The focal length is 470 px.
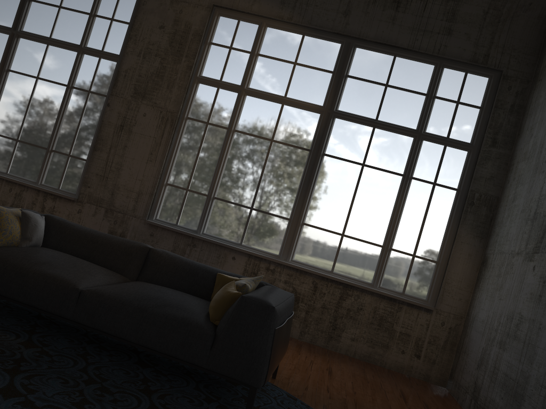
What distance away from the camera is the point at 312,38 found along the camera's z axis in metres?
6.91

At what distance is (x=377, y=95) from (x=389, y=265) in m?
2.42

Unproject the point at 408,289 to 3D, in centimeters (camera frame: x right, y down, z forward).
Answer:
(186, 96, 648)

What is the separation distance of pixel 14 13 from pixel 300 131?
16.5 feet

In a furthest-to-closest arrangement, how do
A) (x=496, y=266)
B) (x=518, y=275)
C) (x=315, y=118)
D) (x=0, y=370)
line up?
1. (x=315, y=118)
2. (x=496, y=266)
3. (x=518, y=275)
4. (x=0, y=370)

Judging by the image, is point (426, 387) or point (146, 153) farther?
point (146, 153)

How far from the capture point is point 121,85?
717 cm

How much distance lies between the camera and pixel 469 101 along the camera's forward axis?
655 cm

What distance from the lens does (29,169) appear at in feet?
24.1

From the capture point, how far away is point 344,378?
5.17 metres

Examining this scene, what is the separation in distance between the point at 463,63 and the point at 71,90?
19.2 feet

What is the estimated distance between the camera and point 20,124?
7.42 m

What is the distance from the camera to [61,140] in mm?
7311

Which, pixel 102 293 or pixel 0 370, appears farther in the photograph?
pixel 102 293

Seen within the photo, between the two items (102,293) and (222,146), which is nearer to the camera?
(102,293)

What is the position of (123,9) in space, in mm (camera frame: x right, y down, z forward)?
(-2322, -3262, 7337)

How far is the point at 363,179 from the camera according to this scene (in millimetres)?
6666

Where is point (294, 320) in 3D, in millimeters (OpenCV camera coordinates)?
(300, 1401, 6573)

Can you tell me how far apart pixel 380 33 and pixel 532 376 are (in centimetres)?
485

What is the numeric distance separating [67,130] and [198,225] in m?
2.56

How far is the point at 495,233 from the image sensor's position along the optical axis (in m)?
6.08

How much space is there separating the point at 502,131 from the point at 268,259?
11.9ft

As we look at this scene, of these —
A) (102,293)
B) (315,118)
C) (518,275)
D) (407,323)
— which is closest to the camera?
(102,293)
